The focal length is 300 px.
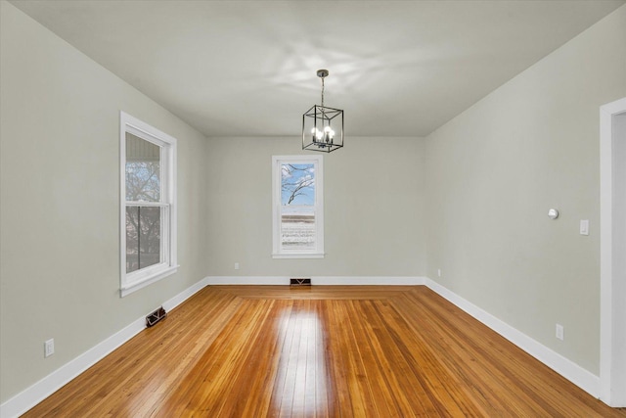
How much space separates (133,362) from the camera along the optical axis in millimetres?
2717

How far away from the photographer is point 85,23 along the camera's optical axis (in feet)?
7.12

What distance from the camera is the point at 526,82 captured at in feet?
9.48

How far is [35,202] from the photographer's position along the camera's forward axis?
7.07 ft

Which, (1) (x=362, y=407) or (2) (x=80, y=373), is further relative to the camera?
(2) (x=80, y=373)

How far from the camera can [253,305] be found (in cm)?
429

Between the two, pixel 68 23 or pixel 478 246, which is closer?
pixel 68 23

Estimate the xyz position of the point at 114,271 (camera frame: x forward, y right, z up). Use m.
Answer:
(3.01, -1.98, -0.62)

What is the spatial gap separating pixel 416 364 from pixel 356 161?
365 centimetres

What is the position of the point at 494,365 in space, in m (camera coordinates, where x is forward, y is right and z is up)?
(2.64, 1.59, -1.37)

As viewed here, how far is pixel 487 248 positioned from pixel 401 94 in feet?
6.81

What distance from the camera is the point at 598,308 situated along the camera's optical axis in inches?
86.8

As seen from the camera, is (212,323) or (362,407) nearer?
(362,407)

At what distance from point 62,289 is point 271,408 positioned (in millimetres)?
1869

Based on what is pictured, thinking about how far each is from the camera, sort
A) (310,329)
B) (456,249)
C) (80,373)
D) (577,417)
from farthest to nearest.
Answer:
(456,249)
(310,329)
(80,373)
(577,417)

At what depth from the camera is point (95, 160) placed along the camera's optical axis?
2.75 meters

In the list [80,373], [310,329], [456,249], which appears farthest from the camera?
[456,249]

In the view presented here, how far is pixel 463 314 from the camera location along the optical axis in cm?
393

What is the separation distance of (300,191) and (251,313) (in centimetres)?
242

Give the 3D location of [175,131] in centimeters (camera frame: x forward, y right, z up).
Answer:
(431, -196, 110)

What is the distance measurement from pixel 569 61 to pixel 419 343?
9.22ft

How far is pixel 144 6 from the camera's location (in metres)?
1.99

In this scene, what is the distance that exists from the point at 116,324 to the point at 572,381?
406 cm
